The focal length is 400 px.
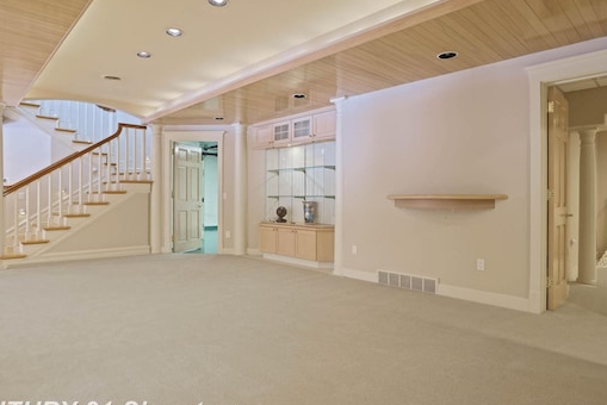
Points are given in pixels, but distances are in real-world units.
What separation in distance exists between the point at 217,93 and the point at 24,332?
11.2ft

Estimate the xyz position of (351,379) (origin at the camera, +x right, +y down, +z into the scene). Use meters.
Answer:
(0.27, 1.01, 2.26)

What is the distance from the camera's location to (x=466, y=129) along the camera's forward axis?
13.7ft

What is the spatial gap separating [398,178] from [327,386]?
3088 millimetres

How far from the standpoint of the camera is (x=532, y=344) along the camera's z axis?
2.86m

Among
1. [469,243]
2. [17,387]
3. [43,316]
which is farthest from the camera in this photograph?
[469,243]

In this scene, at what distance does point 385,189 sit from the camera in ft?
16.1

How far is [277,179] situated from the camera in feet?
23.6

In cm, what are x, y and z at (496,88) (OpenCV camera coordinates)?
(193, -114, 397)

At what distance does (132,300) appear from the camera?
3.91m

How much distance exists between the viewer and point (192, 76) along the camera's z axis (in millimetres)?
5455

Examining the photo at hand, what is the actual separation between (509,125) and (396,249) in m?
1.83

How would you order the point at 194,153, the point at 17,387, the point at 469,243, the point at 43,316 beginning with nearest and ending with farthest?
the point at 17,387 < the point at 43,316 < the point at 469,243 < the point at 194,153

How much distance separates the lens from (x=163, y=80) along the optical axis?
18.3ft

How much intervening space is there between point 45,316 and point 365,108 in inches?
163

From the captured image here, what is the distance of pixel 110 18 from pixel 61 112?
608cm

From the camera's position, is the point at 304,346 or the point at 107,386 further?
the point at 304,346

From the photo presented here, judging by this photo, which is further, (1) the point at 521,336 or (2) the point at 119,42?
(2) the point at 119,42

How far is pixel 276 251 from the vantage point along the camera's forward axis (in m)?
6.62

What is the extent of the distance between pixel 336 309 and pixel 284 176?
12.2 feet

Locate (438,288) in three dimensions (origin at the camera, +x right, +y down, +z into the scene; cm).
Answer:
(148, 95, 438)

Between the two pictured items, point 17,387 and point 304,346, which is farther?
point 304,346

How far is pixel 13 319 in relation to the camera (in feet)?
10.8
